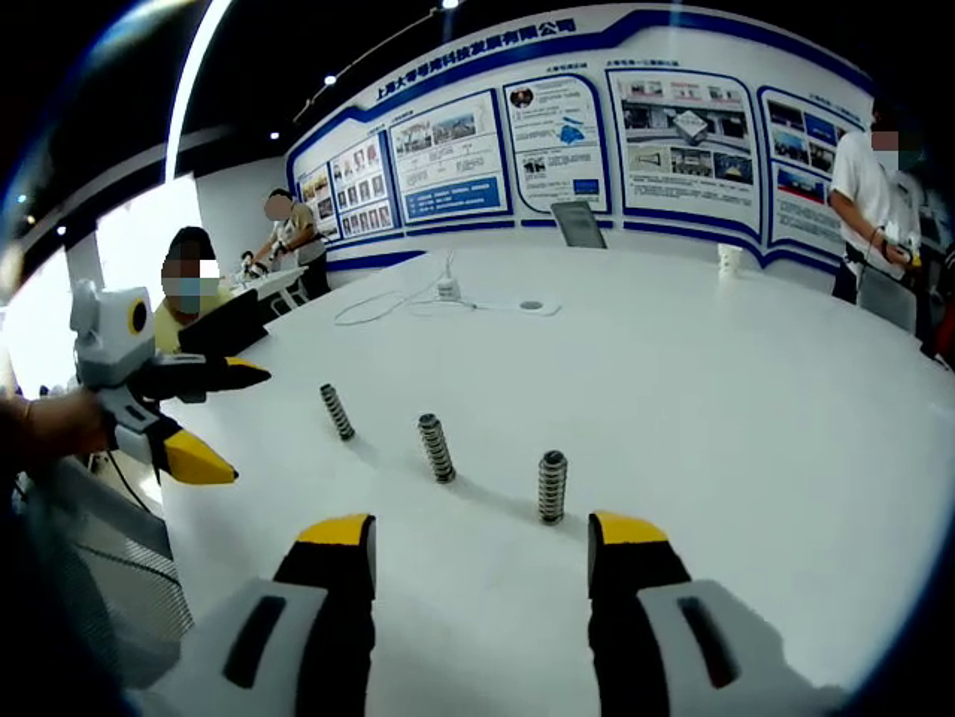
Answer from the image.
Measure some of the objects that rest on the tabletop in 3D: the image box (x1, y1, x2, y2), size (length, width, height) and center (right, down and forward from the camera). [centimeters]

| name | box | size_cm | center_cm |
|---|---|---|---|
| metal spring | [539, 450, 567, 524] | [1.5, 0.9, 5.7] | [4.4, 7.8, 16.8] |
| metal spring | [418, 414, 457, 482] | [1.4, 0.7, 5.7] | [-2.8, 6.6, 21.1] |

